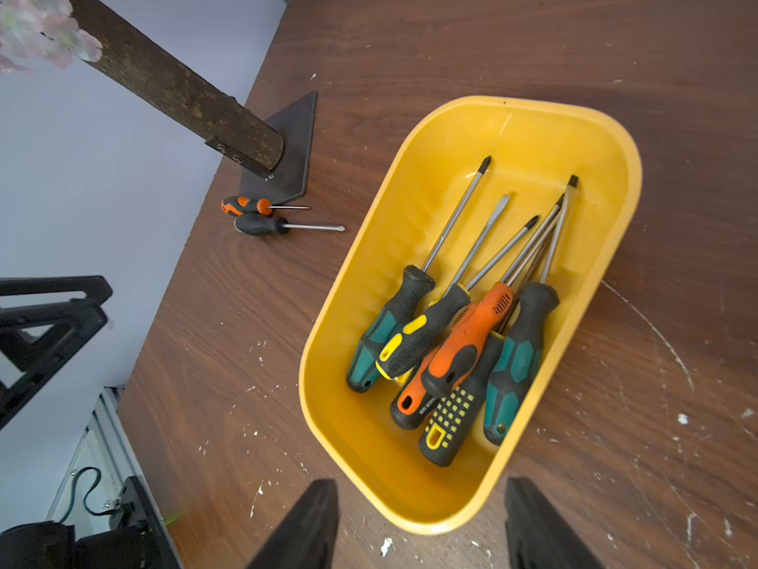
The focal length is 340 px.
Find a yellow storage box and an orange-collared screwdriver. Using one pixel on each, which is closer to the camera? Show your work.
Yellow storage box: at (544, 142), depth ≈ 23.0 cm
Orange-collared screwdriver: at (237, 205), depth ≈ 45.9 cm
Depths: 23.0 < 45.9
Closer: yellow storage box
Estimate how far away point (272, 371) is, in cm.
38.5
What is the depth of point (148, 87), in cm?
33.8
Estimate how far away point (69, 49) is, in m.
0.274
